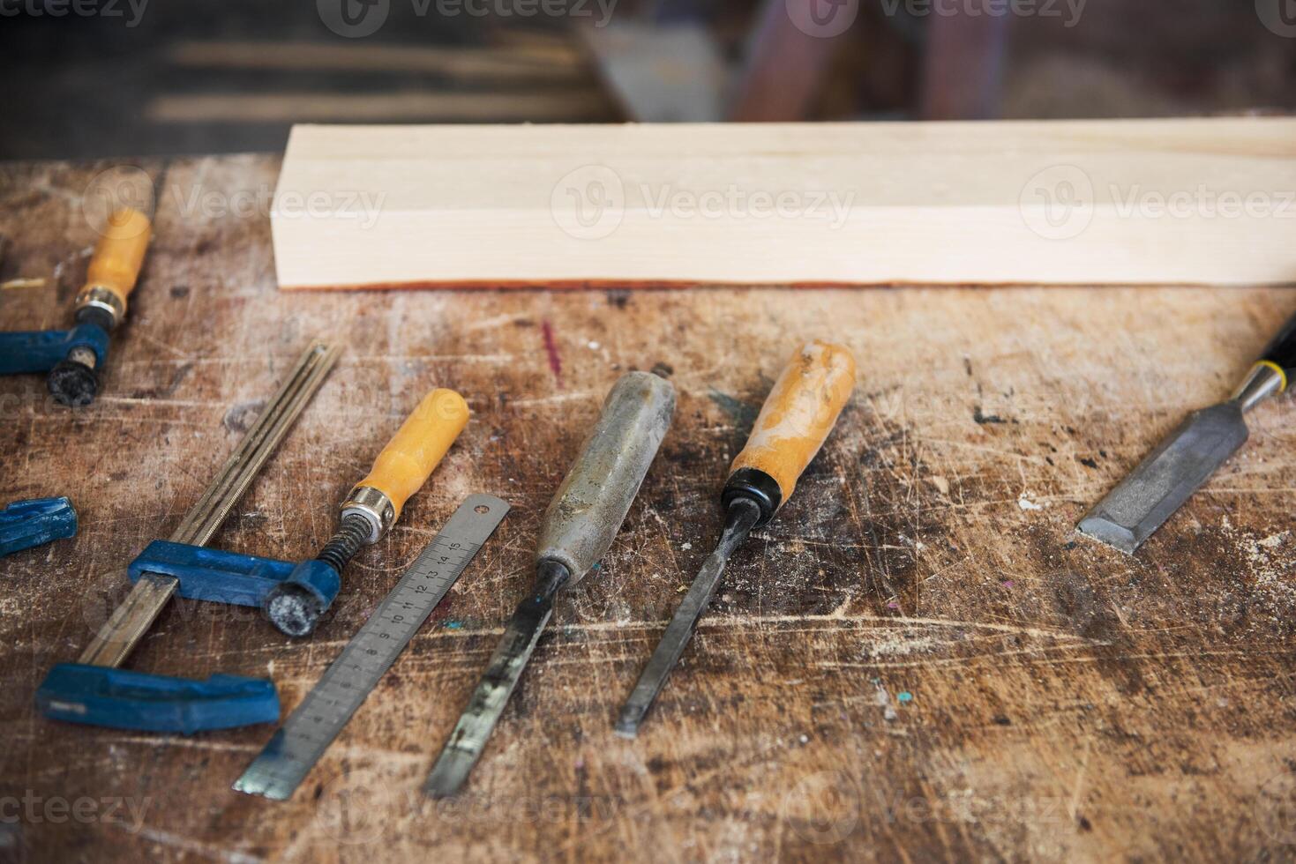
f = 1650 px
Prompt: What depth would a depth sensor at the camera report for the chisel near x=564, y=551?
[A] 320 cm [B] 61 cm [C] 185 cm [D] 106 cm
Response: B

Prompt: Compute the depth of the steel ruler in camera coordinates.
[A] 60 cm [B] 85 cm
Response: A

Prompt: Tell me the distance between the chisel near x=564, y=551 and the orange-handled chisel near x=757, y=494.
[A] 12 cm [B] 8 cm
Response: B

